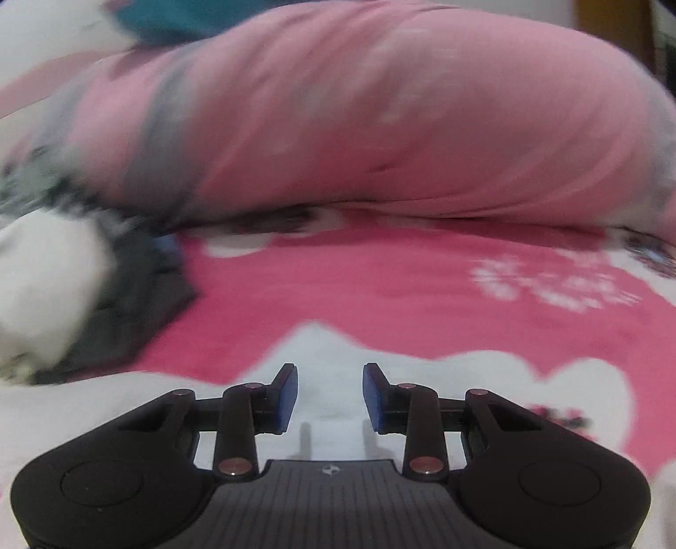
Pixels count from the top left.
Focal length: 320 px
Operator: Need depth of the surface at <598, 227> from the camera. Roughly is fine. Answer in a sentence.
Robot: Along the camera's viewing axis, the surface at <598, 227> is 13in out.
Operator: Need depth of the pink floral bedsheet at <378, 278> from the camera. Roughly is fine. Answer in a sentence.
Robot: Along the camera's viewing axis, the pink floral bedsheet at <378, 278> is 12in out.
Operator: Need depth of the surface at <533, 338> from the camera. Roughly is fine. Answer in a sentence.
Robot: Along the camera's viewing axis, the surface at <533, 338> is 9in out.
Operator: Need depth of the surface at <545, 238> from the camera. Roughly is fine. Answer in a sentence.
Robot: Along the camera's viewing axis, the surface at <545, 238> is 13in out.
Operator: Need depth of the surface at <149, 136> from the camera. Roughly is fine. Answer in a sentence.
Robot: Along the camera's viewing axis, the surface at <149, 136> is 12in out.
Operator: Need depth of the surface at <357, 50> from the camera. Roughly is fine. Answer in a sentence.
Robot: Along the camera's viewing axis, the surface at <357, 50> is 9in out.
